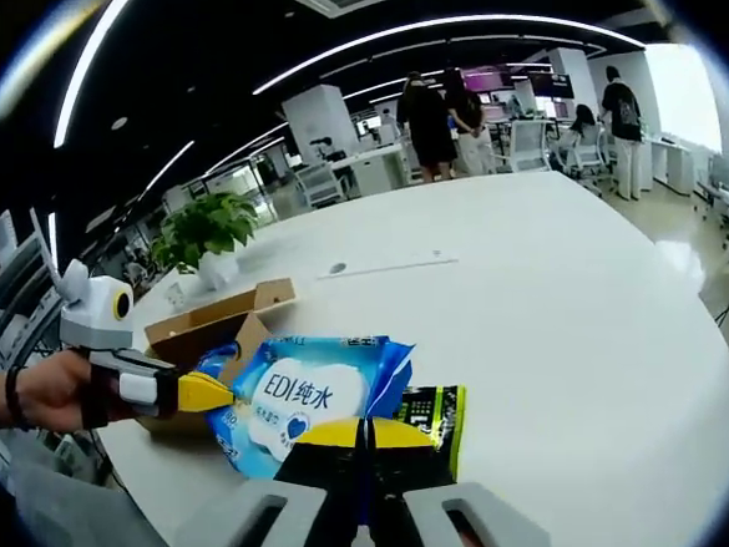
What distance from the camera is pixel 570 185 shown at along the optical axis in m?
0.61

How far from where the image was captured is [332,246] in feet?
2.32

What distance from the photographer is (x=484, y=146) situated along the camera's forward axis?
2298 millimetres

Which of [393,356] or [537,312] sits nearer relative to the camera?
[393,356]

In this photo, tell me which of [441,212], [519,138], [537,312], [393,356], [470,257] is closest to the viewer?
[393,356]

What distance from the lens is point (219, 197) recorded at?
70.6 centimetres

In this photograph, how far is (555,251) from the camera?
377mm

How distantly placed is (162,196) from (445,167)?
237.37 inches

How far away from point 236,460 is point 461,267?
1.366 feet

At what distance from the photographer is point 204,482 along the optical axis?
0.671ft

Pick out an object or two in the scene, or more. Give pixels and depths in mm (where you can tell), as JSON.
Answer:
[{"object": "table", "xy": [552, 285], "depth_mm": 314}, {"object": "box", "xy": [209, 319]}, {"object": "green-and-black packet", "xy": [435, 410], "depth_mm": 229}, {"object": "potted plant", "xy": [203, 229], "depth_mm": 659}]

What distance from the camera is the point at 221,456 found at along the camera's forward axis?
24.0cm

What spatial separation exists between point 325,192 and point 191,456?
3260 mm

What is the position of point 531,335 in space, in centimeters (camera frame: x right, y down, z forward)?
(19.8, 7.0, 26.2)

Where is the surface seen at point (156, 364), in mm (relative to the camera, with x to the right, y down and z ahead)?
(-184, 76, 169)

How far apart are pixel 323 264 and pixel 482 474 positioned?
1.766 feet

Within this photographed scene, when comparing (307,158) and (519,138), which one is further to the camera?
(307,158)

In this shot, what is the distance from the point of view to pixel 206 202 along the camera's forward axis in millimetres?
675
